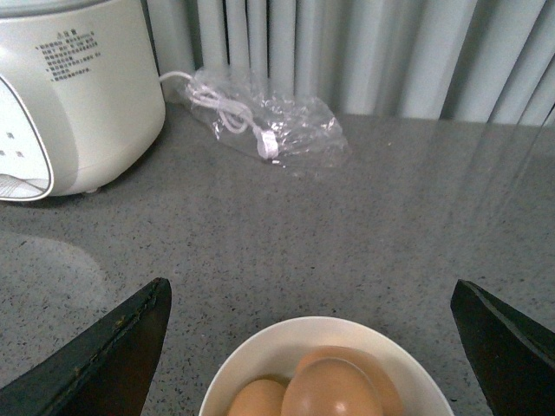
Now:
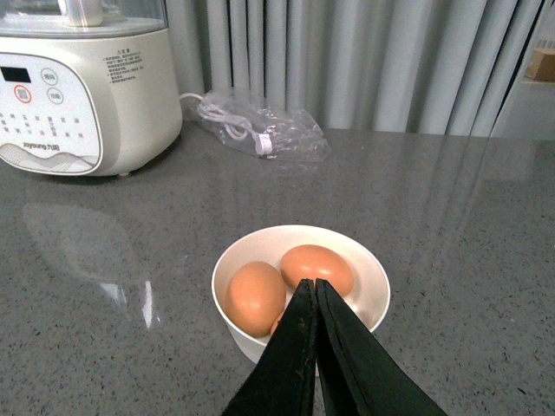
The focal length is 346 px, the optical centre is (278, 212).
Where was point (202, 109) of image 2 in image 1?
[191, 91]
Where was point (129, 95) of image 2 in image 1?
[83, 96]
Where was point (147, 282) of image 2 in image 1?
hidden
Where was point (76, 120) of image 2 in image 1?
[10, 135]
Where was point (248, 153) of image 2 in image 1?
[248, 155]
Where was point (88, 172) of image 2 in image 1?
[38, 198]
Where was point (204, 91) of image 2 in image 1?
[193, 66]
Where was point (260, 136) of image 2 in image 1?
[263, 136]
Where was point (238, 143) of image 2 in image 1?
[235, 138]
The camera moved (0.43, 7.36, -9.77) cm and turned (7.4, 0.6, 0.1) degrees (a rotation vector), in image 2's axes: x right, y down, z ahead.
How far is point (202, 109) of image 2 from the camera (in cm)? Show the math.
Same point in image 1: (191, 91)
Lens distortion: small
Corrected for the turn = (191, 91) rotated by (-7.4, -0.6, -0.1) degrees = (190, 139)
Disparity in y = 139 - 109 = 30 px
Pixels from centre = 139 - 212 = -73 px
Depth = (focal length * move down - pixels from centre * move ahead) / disparity = (346 * 7.36 - (-73) * (-9.77)) / 30 = (2546.56 - 713.21) / 30 = 1833.35 / 30 = 61.1 cm
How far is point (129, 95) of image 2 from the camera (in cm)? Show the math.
Same point in image 1: (83, 96)
Lens distortion: small
Corrected for the turn = (83, 96) rotated by (-7.4, -0.6, -0.1) degrees = (85, 144)
Disparity in y = 144 - 95 = 49 px
Pixels from centre = 144 - 212 = -68 px
Depth = (focal length * move down - pixels from centre * move ahead) / disparity = (346 * 7.36 - (-68) * (-9.77)) / 49 = (2546.56 - 664.36) / 49 = 1882.2 / 49 = 38.4 cm
